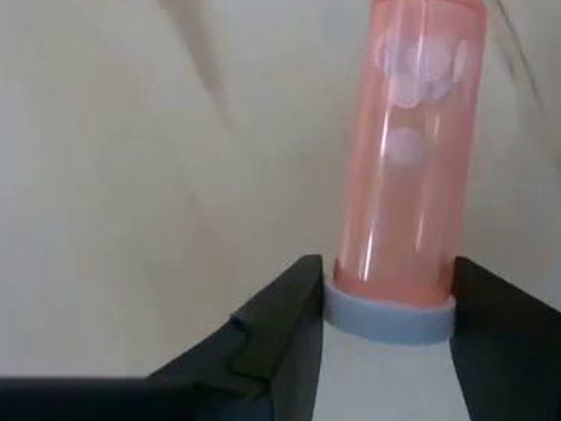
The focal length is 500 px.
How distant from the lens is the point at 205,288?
0.137 metres

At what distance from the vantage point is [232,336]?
0.071 m

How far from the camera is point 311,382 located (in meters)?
0.087

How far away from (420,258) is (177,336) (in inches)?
3.02

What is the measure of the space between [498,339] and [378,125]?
4.2 cm

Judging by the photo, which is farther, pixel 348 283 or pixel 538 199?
pixel 538 199

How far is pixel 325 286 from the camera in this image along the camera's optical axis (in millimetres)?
95

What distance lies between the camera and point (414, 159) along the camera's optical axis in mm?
89

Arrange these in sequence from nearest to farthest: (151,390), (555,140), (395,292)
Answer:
(151,390)
(395,292)
(555,140)

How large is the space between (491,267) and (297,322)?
0.251 ft

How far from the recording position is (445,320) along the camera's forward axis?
8.9 cm

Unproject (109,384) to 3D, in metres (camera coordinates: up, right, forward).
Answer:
(-0.012, -0.012, 0.037)

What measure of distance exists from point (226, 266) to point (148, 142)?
3.8 centimetres

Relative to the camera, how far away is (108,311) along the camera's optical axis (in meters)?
0.141

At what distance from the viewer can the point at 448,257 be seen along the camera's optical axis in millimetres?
90

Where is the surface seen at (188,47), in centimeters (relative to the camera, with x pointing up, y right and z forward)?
(4.3, -2.4, 13.5)

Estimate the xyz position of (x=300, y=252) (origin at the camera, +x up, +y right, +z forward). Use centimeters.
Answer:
(-1.1, 0.6, 13.4)

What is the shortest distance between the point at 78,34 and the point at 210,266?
7.0 cm

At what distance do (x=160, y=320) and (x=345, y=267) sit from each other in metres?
0.066

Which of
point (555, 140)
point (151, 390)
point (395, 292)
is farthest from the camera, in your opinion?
point (555, 140)

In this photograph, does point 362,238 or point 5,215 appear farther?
point 5,215

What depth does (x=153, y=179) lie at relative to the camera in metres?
0.137

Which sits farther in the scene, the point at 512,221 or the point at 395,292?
the point at 512,221
